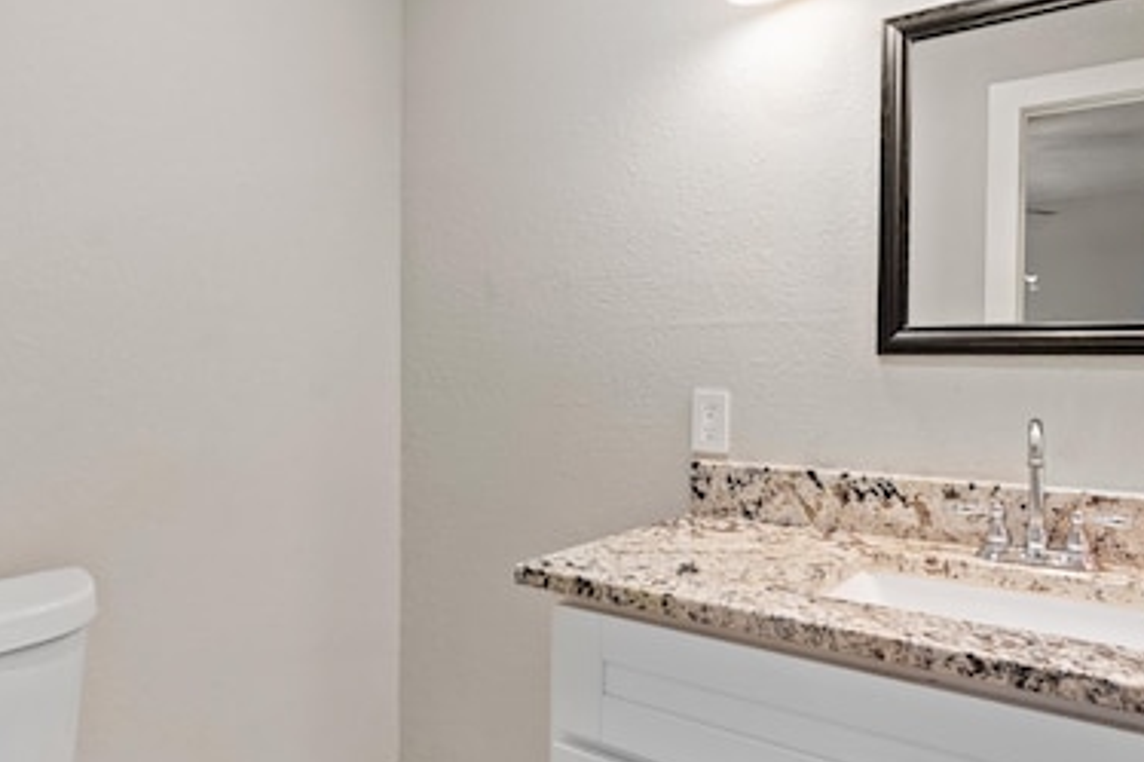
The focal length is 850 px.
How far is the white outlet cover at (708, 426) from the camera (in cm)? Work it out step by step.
Endpoints: (711, 387), (710, 456)
Real size ≈ 13.3 cm
Size in pixels = √((711 - 710)² + (456 - 387)²) = 69 px
Distance = focal length · real size / size in pixels = 850 · 13.3 / 69 = 163.8 cm
